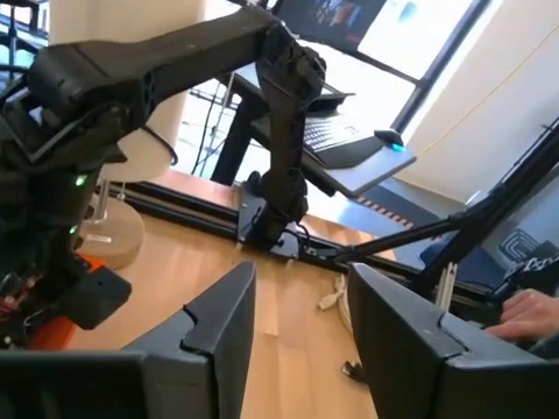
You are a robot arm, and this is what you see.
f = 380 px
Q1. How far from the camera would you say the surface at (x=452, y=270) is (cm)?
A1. It's 78.2 cm away.

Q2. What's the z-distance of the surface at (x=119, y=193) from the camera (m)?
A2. Roughly 0.663 m.

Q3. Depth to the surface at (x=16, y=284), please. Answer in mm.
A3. 289 mm, roughly.

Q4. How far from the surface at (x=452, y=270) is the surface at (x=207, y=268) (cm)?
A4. The distance is about 49.8 cm.

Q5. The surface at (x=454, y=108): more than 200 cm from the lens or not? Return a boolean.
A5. true

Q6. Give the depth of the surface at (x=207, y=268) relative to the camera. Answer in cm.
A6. The depth is 63.9 cm.

